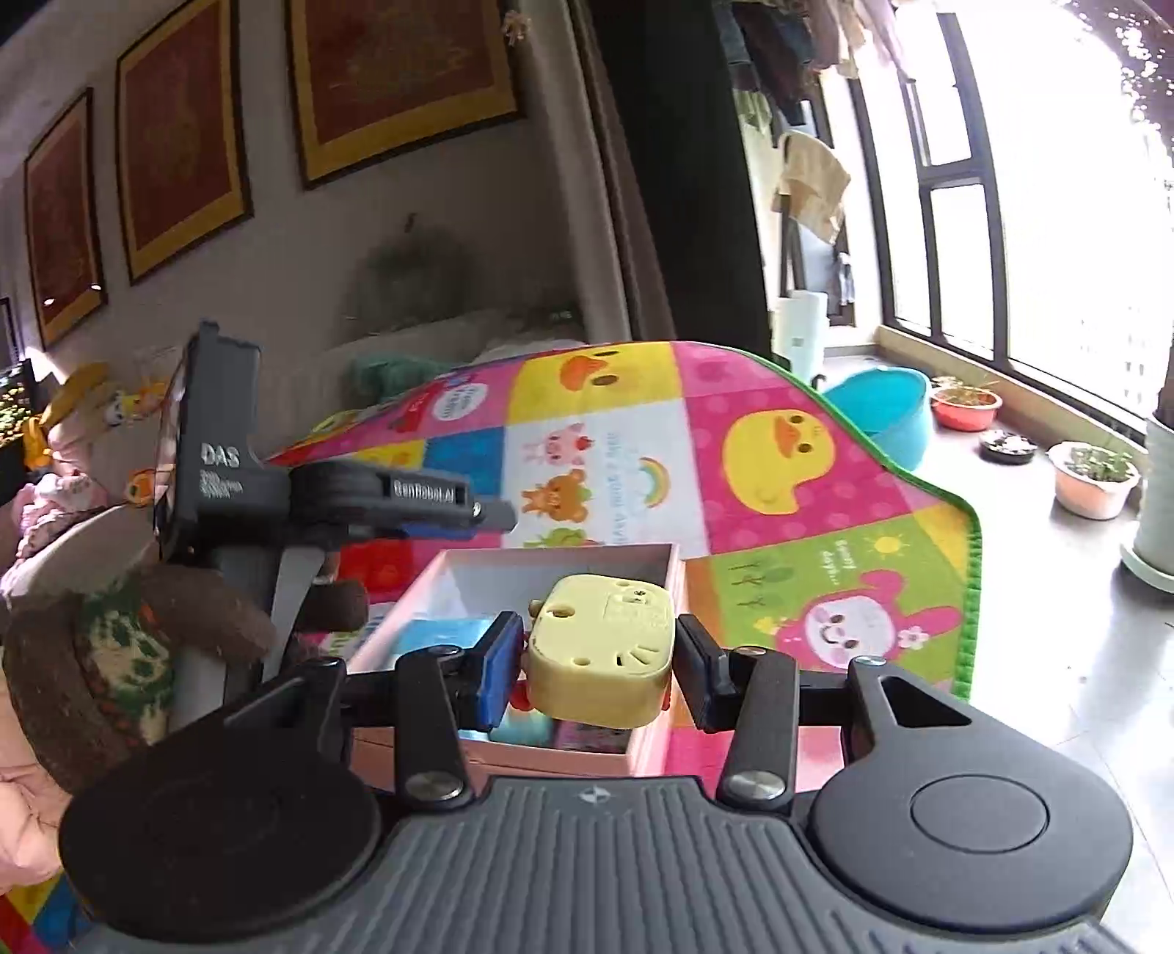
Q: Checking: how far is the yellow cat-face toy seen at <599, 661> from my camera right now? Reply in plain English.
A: 4.5 in or so.
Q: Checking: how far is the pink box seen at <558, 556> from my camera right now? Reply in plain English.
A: 16.4 in or so.
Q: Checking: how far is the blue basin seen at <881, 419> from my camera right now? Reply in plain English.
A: 42.7 in or so.
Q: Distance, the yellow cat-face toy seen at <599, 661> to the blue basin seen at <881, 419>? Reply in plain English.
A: Approximately 46.2 in.
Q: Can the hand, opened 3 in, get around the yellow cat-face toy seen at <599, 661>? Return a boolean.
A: True
